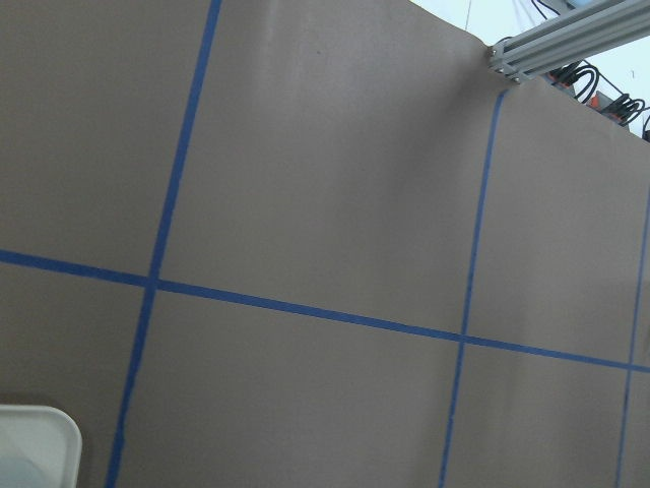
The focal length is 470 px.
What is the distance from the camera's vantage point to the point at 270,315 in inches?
19.74

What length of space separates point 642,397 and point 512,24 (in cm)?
68.8

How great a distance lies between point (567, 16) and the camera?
0.55 meters

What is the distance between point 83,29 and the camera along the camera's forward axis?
0.42 meters

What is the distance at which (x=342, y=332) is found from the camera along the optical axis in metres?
0.54

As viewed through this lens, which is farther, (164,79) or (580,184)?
(580,184)

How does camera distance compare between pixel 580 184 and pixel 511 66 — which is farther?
pixel 580 184

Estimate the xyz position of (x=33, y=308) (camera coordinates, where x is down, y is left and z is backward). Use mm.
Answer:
(52, 249, -401)

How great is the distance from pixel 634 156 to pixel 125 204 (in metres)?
0.82

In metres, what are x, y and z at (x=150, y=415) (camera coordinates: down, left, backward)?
(0.158, 0.164, -0.444)

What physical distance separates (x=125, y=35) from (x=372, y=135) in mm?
280

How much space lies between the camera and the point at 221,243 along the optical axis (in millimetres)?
478

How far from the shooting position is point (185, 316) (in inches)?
18.12

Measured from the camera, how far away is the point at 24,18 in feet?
1.31

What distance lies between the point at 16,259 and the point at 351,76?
389mm

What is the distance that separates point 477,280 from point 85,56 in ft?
1.71

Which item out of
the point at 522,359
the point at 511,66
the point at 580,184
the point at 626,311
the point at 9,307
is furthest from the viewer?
the point at 626,311

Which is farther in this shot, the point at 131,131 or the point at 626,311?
the point at 626,311

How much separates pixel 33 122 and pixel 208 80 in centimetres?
16.2

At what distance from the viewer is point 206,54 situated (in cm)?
47.1

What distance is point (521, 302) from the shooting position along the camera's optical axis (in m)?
0.68

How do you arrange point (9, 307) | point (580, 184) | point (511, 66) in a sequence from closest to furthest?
point (9, 307), point (511, 66), point (580, 184)

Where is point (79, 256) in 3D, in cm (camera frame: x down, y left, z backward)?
(0.9, 21.8, -41.8)
